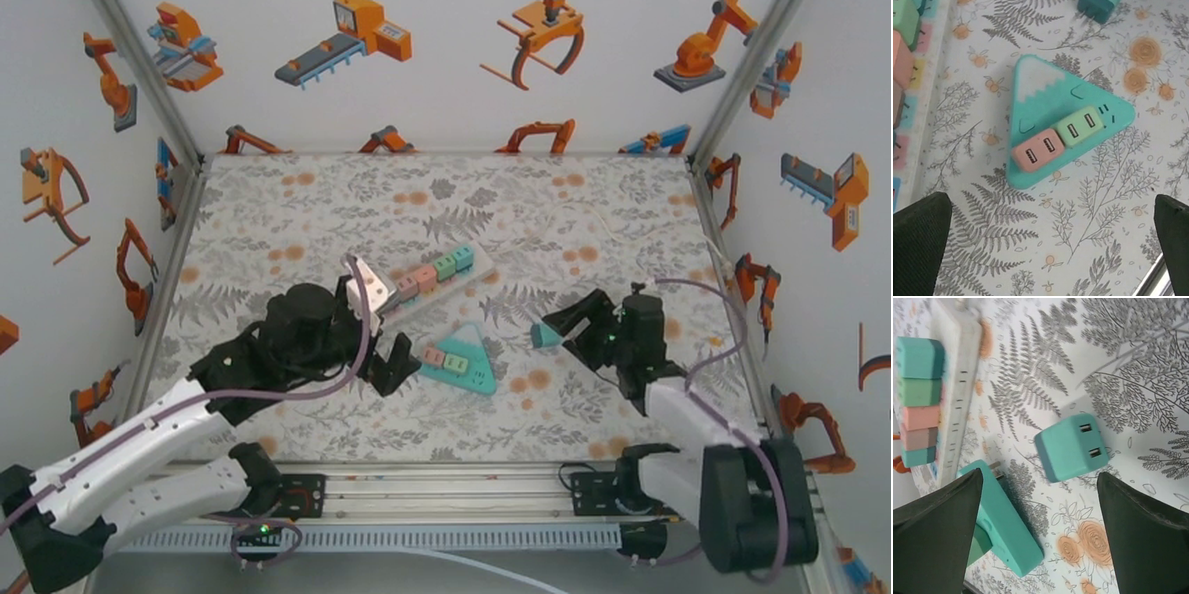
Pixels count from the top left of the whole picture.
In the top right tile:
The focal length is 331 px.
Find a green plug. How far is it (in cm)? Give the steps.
Position in the image: (1078, 126)
Opposite edges: (1061, 136), (1098, 114)
Size in the image = sqrt((1098 - 1061)^2 + (136 - 114)^2) = 43 px
True size ≈ 3.9 cm
Distance from the camera = focal length * true size / size in the image = 331 * 3.9 / 43 = 30.0 cm
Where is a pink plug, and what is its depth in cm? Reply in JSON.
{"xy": [1039, 152], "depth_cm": 28.1}
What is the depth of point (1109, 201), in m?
0.357
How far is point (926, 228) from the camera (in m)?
0.121
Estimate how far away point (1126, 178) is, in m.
0.364
